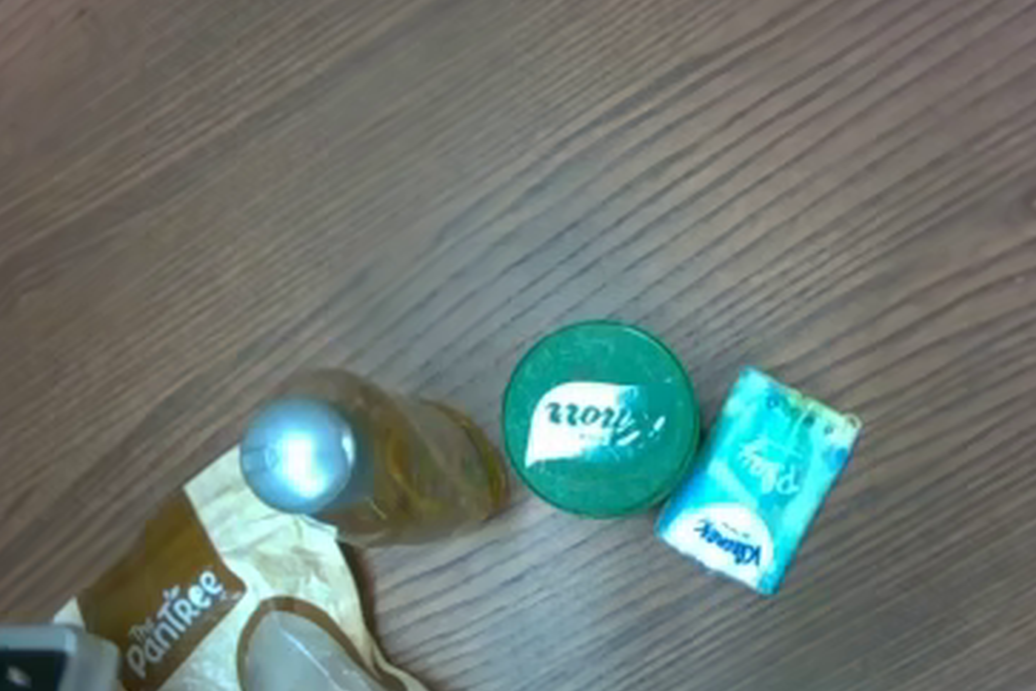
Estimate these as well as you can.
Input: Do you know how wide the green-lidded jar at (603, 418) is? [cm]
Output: 6.3 centimetres
